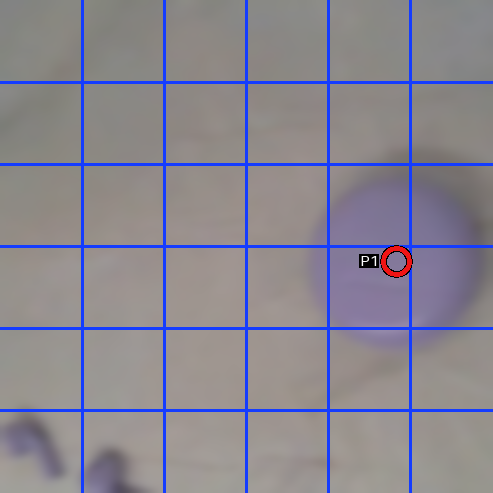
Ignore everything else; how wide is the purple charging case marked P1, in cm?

5 cm

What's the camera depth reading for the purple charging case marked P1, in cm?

18 cm

